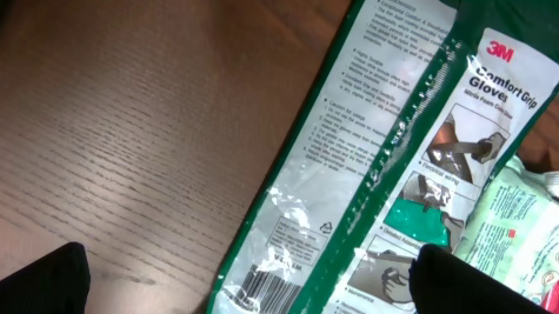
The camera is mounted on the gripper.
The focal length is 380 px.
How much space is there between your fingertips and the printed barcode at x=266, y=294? That's about 17.3 centimeters.
